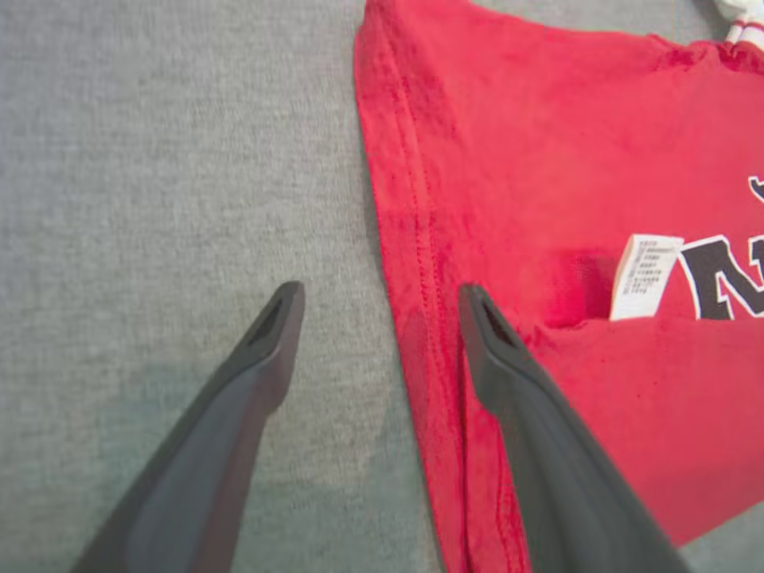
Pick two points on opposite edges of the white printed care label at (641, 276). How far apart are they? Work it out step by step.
Physical size ≈ 3.3 cm
Edge pixels: (625, 317), (658, 235)
Size in pixels = √((658 - 625)² + (317 - 235)²) = 88 px
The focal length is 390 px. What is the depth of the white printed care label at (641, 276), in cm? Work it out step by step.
Distance from the camera = focal length × physical size / size in pixels = 390 × 3.3 / 88 = 14.6 cm
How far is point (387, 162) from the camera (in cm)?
13.5
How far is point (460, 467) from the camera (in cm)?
12.3
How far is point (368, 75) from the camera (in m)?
0.142
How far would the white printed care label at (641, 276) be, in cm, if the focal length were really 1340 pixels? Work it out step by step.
Distance from the camera = focal length × physical size / size in pixels = 1340 × 3.3 / 88 = 50.2 cm
